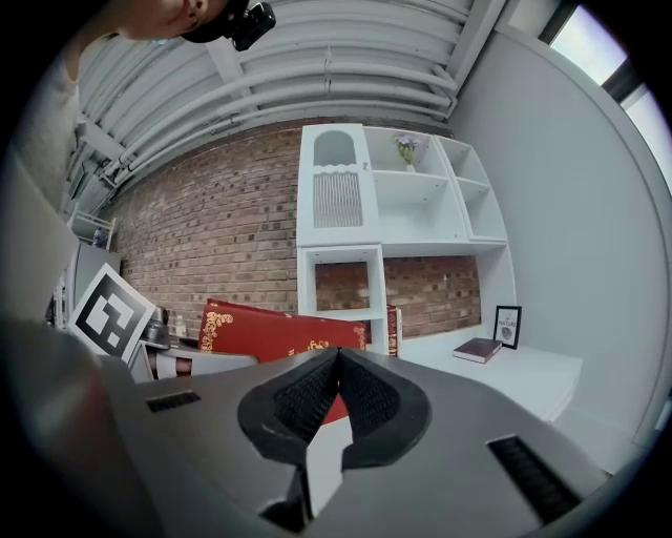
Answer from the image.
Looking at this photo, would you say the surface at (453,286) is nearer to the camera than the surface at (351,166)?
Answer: No
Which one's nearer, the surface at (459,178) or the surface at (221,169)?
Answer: Of the surface at (459,178) and the surface at (221,169), the one in front from the camera's view is the surface at (459,178).
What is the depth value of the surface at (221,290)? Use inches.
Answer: The image puts the surface at (221,290) at a depth of 32.9 inches.
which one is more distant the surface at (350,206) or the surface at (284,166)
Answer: Of the surface at (350,206) and the surface at (284,166), the one with the larger depth is the surface at (284,166).
